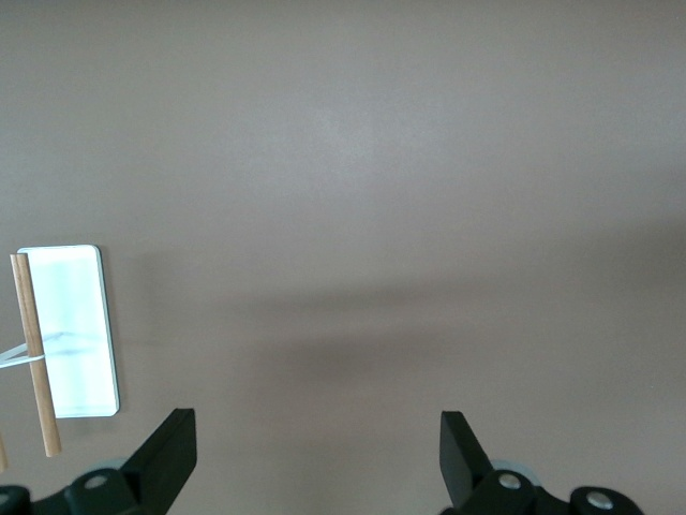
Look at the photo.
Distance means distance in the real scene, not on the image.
Next, the distance between the spot at (435, 185) and the spot at (89, 215).
=> 45.5 centimetres
Estimate depth: the spot at (509, 265).
=> 54.2 centimetres
So is the spot at (306, 30) further from the camera than 22 centimetres, would you say? (Y/N)
=> Y
Quick sanity check: the spot at (47, 293) more than 100 centimetres out from the camera? (Y/N)
=> N
